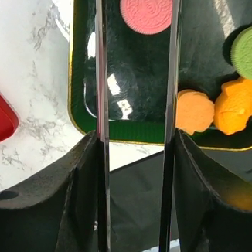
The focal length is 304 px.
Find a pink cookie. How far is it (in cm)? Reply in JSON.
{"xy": [148, 4], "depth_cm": 23.2}
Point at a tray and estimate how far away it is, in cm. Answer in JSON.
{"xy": [72, 69], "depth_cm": 24.0}
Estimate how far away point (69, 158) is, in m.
0.109
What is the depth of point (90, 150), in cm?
11.6
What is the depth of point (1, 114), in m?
0.274
